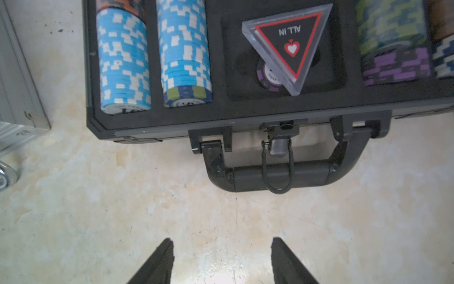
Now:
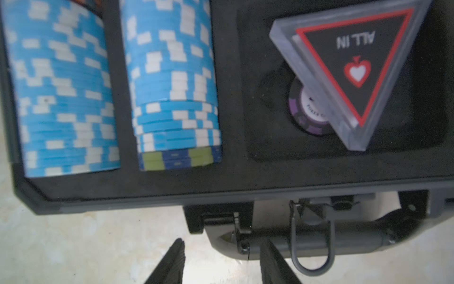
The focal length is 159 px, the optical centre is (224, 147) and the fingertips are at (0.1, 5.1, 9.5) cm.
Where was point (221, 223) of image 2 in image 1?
[212, 145]
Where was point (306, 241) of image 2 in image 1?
[274, 171]
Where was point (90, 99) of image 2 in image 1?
[138, 65]
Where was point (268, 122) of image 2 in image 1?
[243, 82]
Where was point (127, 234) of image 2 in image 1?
[147, 178]
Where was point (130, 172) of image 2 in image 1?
[156, 111]
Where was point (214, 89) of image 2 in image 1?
[207, 59]
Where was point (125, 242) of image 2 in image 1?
[145, 185]
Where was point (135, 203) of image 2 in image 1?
[159, 129]
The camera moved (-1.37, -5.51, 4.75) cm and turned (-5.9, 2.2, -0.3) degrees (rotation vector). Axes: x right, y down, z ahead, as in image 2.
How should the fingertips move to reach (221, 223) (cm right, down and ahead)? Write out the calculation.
Same point in image 1: (212, 145)
Lens distortion: small
Corrected for the turn = (212, 145) rotated by (5.9, -2.2, 0.3) degrees = (206, 128)
Parallax in y = 128 - 223 = -95 px
Pixels from centre = 128 - 147 = -19 px
Depth = (focal length · move down - pixels from centre · move ahead) / parallax = (159 · (-5.51) - (-19) · 4.75) / (-95) = (-876.09 - (-90.25)) / (-95) = -785.84 / (-95) = 8.3 cm
Right of the camera ≈ -0.2 cm
Down from the camera ≈ 3.7 cm
Offset = (right, down, depth) - fingertips = (-0.2, 3.7, 8.3) - (0.1, 5.1, 9.5) = (-0.3, -1.4, -1.2) cm
Between the fingers? no
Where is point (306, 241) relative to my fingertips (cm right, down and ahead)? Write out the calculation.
Same point in image 1: (274, 171)
Lens distortion: small
Corrected for the turn = (274, 171) rotated by (5.9, -2.2, 0.3) degrees = (267, 155)
Parallax in y = 155 - 241 = -86 px
Pixels from centre = 155 - 147 = 8 px
Depth = (focal length · move down - pixels from centre · move ahead) / parallax = (159 · (-5.51) - 8 · 4.75) / (-86) = (-876.09 - 38) / (-86) = -914.09 / (-86) = 10.6 cm
Right of the camera ≈ 5.5 cm
Down from the camera ≈ 5.8 cm
Offset = (right, down, depth) - fingertips = (5.5, 5.8, 10.6) - (0.1, 5.1, 9.5) = (5.4, 0.7, 1.1) cm
Between the fingers? no
